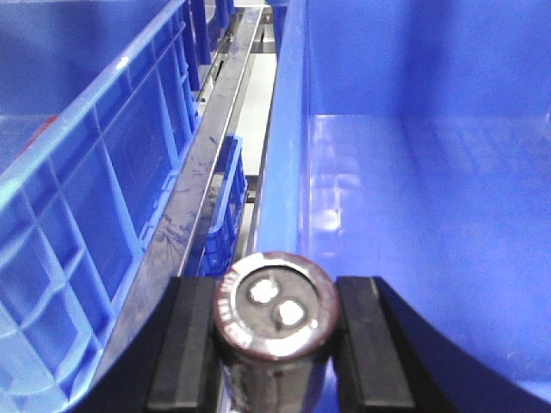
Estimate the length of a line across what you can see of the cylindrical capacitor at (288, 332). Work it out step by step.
Real span: about 2.4 cm
Opposite edges: (219, 332), (332, 332)
Span in the image = 332 - 219 = 113 px
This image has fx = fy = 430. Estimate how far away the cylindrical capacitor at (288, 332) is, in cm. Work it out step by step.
Depth = focal length * real span / span in the image = 430 * 2.4 / 113 = 9.1 cm
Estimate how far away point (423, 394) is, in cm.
7.2
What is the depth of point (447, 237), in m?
0.391
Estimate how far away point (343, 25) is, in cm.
49.6
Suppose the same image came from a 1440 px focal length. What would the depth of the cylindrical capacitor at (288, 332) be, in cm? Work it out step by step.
Depth = focal length * real span / span in the image = 1440 * 2.4 / 113 = 30.6 cm
